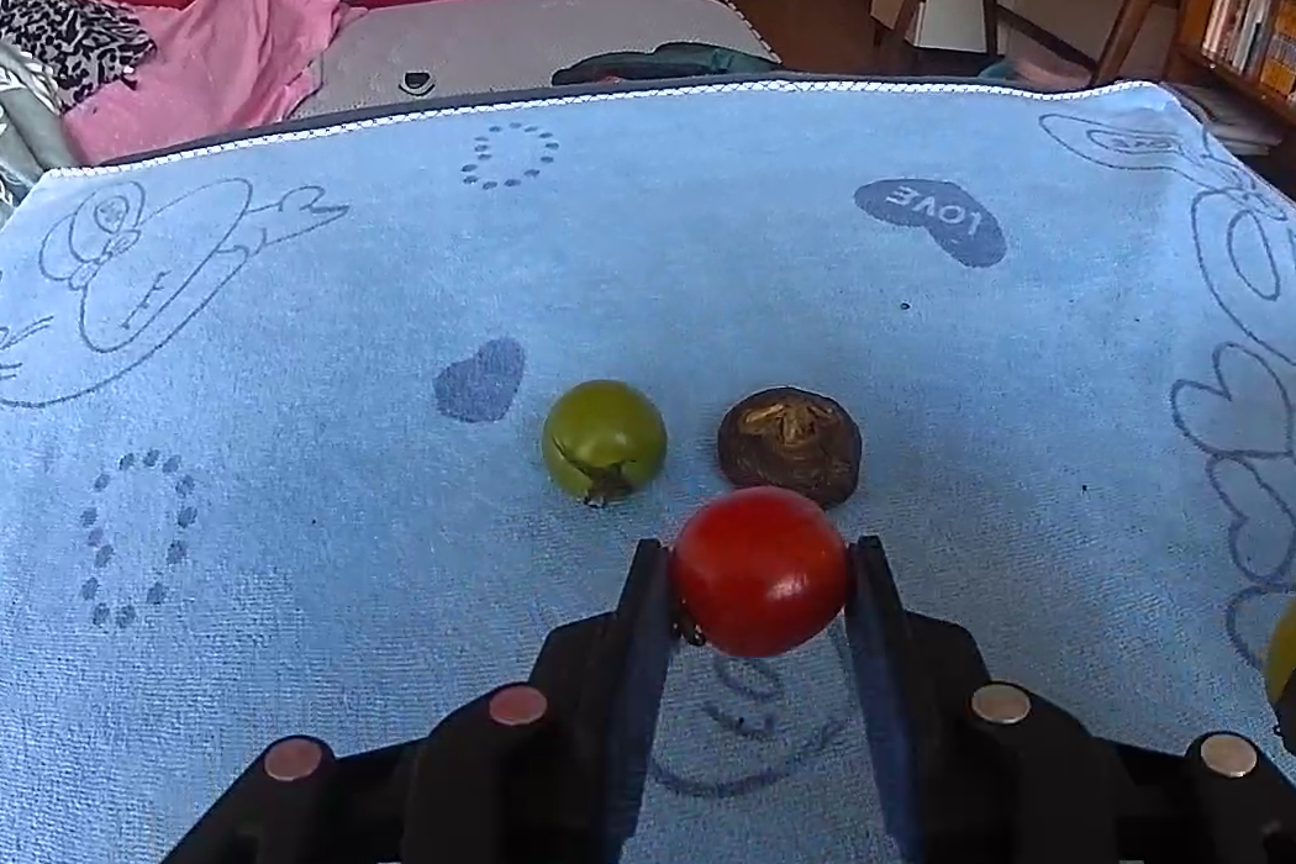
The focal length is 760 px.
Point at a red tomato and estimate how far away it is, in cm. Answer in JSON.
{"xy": [756, 568], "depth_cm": 11.2}
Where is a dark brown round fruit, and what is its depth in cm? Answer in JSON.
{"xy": [797, 440], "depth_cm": 21.0}
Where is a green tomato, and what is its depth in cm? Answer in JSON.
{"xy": [605, 440], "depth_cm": 19.8}
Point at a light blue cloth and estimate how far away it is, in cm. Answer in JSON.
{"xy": [200, 479], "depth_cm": 19.0}
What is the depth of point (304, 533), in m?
0.186
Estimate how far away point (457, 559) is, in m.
0.190
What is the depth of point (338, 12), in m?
1.653
